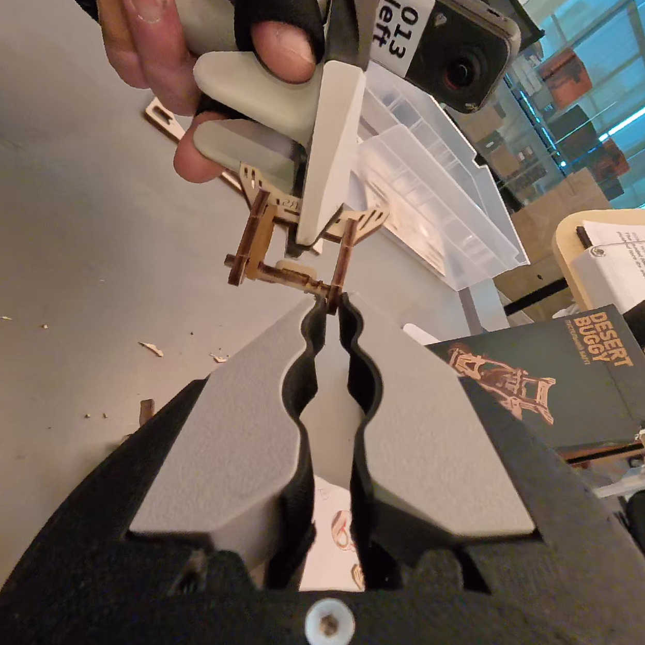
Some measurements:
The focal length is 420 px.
The distance from the camera to point x=609, y=71 comes out to 190.0 inches.
The distance between the lens and point x=585, y=17 is 175.2 inches.
Between point x=261, y=470 and point x=91, y=103, the more distant from the lens is point x=91, y=103.
A straight line from point x=261, y=470 to point x=585, y=17 would be 241.4 inches long.
The z-distance from the camera to point x=145, y=92 is 12.2 inches.
In camera coordinates, point x=124, y=39 has a depth of 7.0 inches.
Point x=239, y=185 sits 13.0 inches from the camera.
